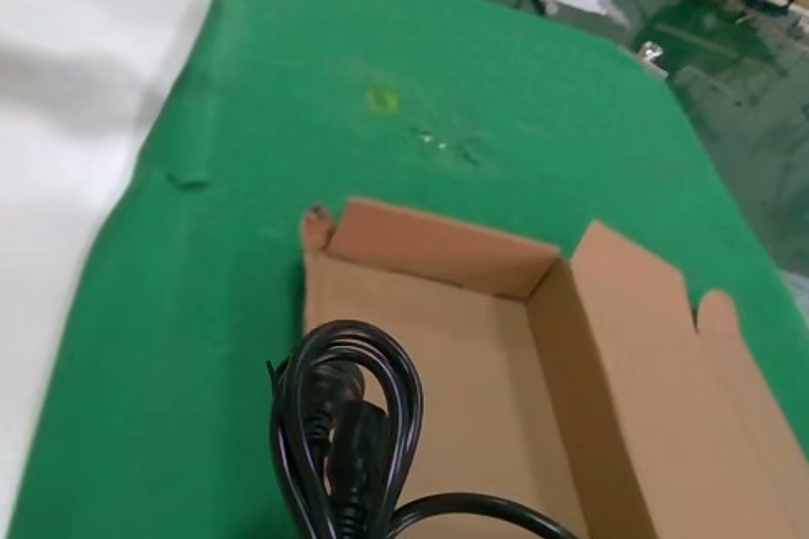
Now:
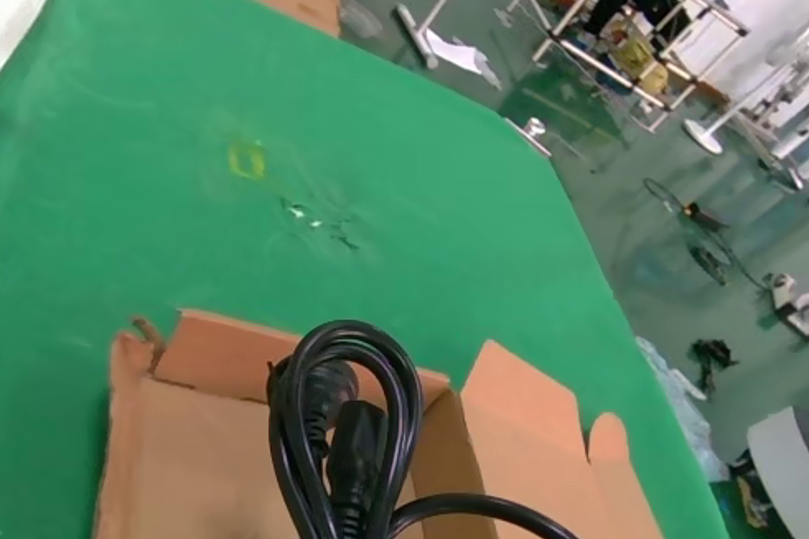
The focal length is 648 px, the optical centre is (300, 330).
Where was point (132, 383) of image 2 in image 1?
[313, 256]
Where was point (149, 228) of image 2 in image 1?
[311, 153]
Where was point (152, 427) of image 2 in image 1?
[329, 288]
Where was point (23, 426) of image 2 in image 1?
[242, 284]
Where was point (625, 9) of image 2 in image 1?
out of view
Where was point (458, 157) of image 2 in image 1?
[571, 84]
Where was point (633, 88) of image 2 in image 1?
[789, 6]
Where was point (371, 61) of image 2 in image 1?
[485, 7]
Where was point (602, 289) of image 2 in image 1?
[719, 193]
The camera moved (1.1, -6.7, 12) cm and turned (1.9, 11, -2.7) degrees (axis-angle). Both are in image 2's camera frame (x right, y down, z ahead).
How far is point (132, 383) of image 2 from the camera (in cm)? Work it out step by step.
In image 1: (313, 256)
Lens distortion: small
With the camera's turn undone = (313, 256) rotated by (-1.9, -11, 2.7) degrees = (191, 275)
Disparity in y = 275 - 383 = -108 px
Pixels from centre = 275 - 330 = -55 px
Depth = (focal length × move down - pixels from centre × move ahead) / disparity = (648 × (-6.7) - (-55) × 12) / (-108) = (-4341.6 - (-660)) / (-108) = -3681.6 / (-108) = 34.1 cm
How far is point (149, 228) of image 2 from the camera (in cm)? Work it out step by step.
In image 1: (311, 153)
Lens distortion: small
With the camera's turn undone = (311, 153) rotated by (-1.9, -11, 2.7) degrees = (194, 171)
Disparity in y = 171 - 228 = -57 px
Pixels from centre = 171 - 330 = -159 px
Depth = (focal length × move down - pixels from centre × move ahead) / disparity = (648 × (-6.7) - (-159) × 12) / (-57) = (-4341.6 - (-1908)) / (-57) = -2433.6 / (-57) = 42.7 cm
